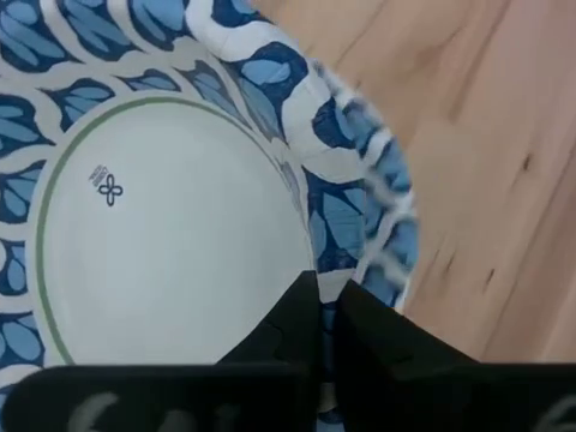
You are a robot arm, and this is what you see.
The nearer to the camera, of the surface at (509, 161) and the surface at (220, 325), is the surface at (220, 325).
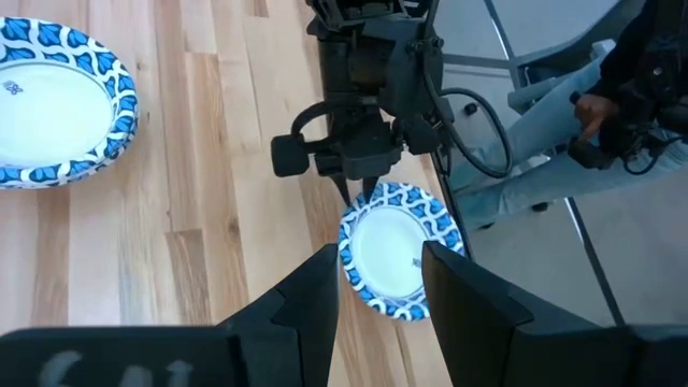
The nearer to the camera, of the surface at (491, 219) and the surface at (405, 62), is the surface at (405, 62).
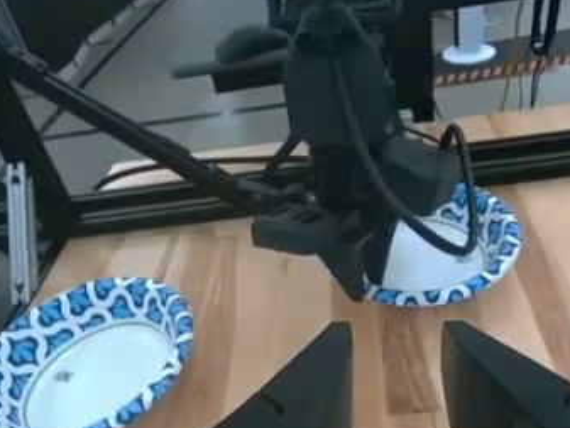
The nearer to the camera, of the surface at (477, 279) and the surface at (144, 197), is the surface at (477, 279).
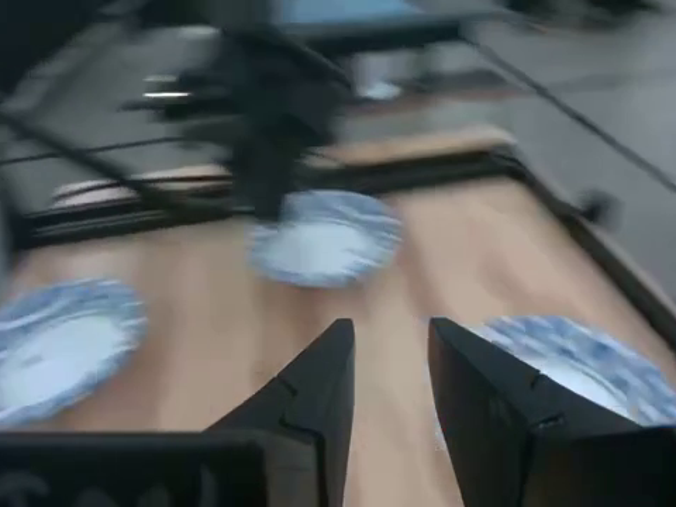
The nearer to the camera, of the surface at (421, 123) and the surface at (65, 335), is the surface at (65, 335).
